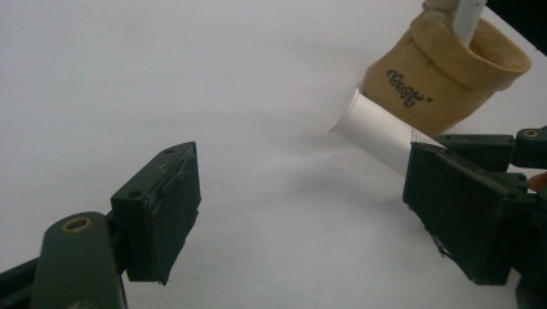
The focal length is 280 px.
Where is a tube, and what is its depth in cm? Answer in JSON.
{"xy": [374, 126], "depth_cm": 12.9}
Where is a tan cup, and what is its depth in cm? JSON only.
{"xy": [437, 83], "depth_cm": 18.5}
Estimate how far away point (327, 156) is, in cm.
19.0
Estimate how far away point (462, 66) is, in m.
0.172
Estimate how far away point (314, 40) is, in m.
0.272
